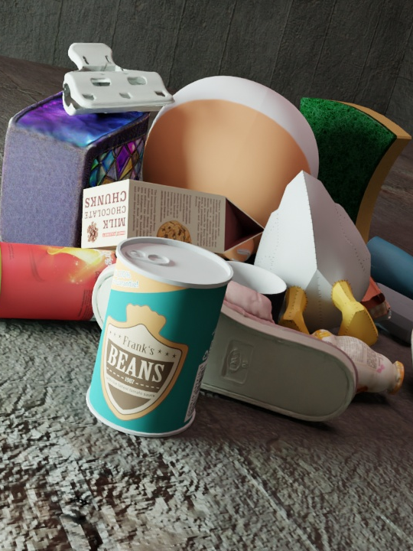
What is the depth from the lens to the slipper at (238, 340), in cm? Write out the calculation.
Opposite edges: (91, 300), (354, 397)
Actual span across the view ≈ 27.5 cm
Apparent span = √((354 - 91)² + (397 - 300)²) = 280 px
Focal length ≈ 700 px
Depth = focal length × actual span / apparent span = 700 × 27.5 / 280 = 68.8 cm
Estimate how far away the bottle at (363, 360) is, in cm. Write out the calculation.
Opposite edges: (311, 334), (401, 385)
Actual span across the view ≈ 11.1 cm
Apparent span = √((401 - 311)² + (385 - 334)²) = 103 px
Depth = focal length × actual span / apparent span = 700 × 11.1 / 103 = 75.4 cm
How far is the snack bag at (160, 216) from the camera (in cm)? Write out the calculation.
Opposite edges: (81, 211), (263, 227)
Actual span across the view ≈ 22.0 cm
Apparent span = √((263 - 81)² + (227 - 211)²) = 183 px
Depth = focal length × actual span / apparent span = 700 × 22.0 / 183 = 84.2 cm
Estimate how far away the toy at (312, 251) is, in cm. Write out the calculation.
Opposite edges: (278, 206), (360, 307)
Actual span across the view ≈ 16.2 cm
Apparent span = √((360 - 278)² + (307 - 206)²) = 130 px
Depth = focal length × actual span / apparent span = 700 × 16.2 / 130 = 87.2 cm
